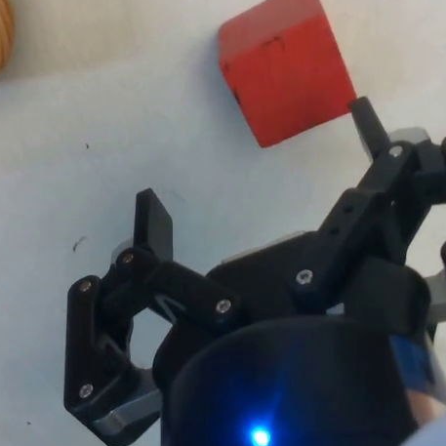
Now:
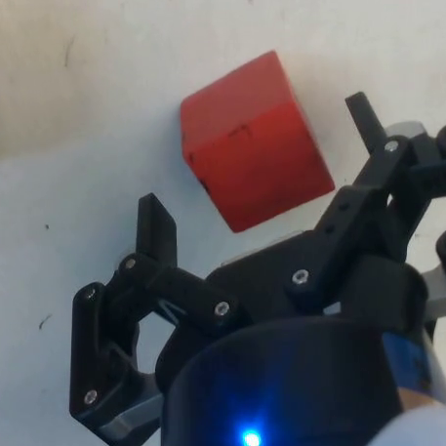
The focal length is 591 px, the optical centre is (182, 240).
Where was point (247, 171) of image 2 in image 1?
[277, 83]
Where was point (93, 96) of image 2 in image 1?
[139, 16]
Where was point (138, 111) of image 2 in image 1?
[179, 33]
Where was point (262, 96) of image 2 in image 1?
[296, 12]
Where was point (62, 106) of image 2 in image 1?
[110, 25]
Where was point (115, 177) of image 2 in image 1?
[154, 99]
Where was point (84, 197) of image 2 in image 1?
[123, 118]
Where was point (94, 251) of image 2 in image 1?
[128, 174]
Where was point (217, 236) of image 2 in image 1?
[244, 166]
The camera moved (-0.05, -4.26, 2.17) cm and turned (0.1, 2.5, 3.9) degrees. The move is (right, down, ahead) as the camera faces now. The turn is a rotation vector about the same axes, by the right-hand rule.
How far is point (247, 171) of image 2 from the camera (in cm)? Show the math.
Same point in image 1: (277, 83)
Lens distortion: small
Without the rotation = (277, 83) rotated by (-0.1, -2.5, -3.9) degrees = (240, 80)
Shift in y = 80 - 171 = -91 px
Pixels from centre = 80 - 240 = -160 px
Depth = (focal length * move down - pixels from centre * move ahead) / shift = (591 * (-4.26) - (-160) * 2.17) / (-91) = (-2517.66 - (-347.2)) / (-91) = -2170.46 / (-91) = 23.9 cm
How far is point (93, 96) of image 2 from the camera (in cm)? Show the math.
Same point in image 1: (139, 16)
Lens distortion: small
Without the rotation = (139, 16) rotated by (-0.1, -2.5, -3.9) degrees = (98, 20)
Shift in y = 20 - 96 = -76 px
Pixels from centre = 20 - 240 = -220 px
Depth = (focal length * move down - pixels from centre * move ahead) / shift = (591 * (-4.26) - (-220) * 2.17) / (-76) = (-2517.66 - (-477.4)) / (-76) = -2040.26 / (-76) = 26.8 cm
